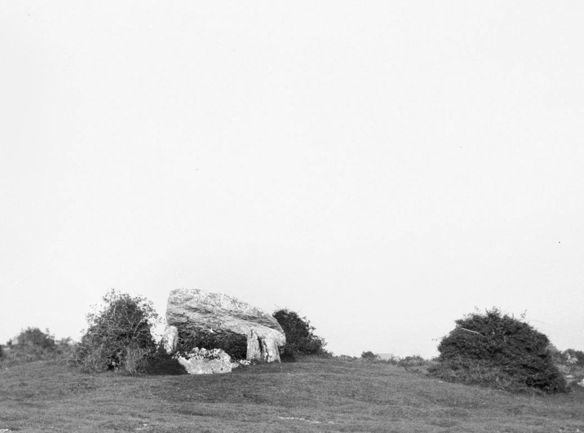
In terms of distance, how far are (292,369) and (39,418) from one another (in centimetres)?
1431

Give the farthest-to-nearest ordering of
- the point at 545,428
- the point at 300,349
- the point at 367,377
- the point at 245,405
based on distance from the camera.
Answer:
the point at 300,349
the point at 367,377
the point at 245,405
the point at 545,428

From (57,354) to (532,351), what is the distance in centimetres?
3086

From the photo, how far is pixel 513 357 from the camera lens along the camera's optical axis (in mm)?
34883

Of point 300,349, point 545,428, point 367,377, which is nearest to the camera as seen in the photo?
point 545,428

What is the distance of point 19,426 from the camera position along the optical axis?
19969 mm

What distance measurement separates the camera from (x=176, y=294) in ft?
120

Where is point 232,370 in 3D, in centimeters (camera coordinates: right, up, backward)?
(-272, -708, -3292)

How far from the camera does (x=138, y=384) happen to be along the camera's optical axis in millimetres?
29263

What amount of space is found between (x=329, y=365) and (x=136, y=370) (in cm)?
934

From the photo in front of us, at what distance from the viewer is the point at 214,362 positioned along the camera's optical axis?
33.2m

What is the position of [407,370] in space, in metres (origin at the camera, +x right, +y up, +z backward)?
(5.55, -7.58, -36.12)

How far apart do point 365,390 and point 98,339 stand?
48.1 feet

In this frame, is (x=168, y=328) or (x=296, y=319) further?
(x=296, y=319)

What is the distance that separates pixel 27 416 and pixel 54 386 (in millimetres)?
7343

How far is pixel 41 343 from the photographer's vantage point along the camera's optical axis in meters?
55.0

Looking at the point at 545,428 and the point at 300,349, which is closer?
the point at 545,428

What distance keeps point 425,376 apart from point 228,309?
10.1 meters

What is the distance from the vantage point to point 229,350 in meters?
35.5

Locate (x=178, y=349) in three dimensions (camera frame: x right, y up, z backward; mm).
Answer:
(-5634, -6623, -35484)

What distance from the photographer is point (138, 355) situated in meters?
33.8

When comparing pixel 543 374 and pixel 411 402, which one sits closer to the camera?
pixel 411 402

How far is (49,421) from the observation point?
835 inches
